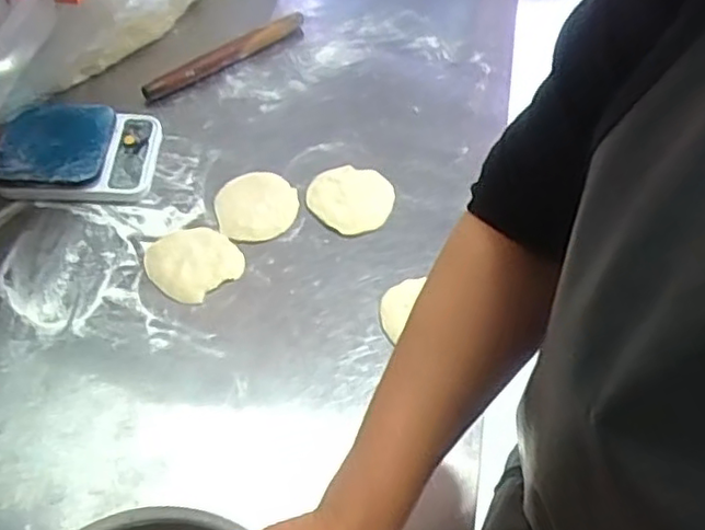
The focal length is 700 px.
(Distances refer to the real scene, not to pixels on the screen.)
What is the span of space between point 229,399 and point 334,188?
28.4 centimetres

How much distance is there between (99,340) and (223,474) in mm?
191

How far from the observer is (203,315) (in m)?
0.711

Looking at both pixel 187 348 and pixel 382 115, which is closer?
pixel 187 348

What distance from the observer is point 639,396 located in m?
0.247

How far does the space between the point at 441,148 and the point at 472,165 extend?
0.047 metres

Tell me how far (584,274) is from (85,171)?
0.642m

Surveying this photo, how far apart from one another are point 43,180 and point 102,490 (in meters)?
0.361

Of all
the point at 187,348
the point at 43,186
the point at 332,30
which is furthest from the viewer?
the point at 332,30

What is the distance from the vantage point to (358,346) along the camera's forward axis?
0.696 m

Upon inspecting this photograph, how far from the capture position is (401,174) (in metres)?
0.838

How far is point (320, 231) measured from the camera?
77.9 centimetres

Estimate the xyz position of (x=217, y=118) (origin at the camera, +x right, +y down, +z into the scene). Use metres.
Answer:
(-0.171, -0.185, 0.884)

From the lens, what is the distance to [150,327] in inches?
27.51

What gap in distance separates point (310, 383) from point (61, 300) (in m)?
0.277

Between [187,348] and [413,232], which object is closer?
[187,348]

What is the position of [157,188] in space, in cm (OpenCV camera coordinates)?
(-22.8, -8.9, 80.8)

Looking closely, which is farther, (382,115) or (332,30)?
(332,30)

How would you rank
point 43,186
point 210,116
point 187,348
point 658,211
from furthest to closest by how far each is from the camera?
1. point 210,116
2. point 43,186
3. point 187,348
4. point 658,211

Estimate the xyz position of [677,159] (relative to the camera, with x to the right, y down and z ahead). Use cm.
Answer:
(10.8, -3.5, 24.7)

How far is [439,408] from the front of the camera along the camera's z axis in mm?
422

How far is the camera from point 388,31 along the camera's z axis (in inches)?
39.75

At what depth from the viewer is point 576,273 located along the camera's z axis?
11.43 inches
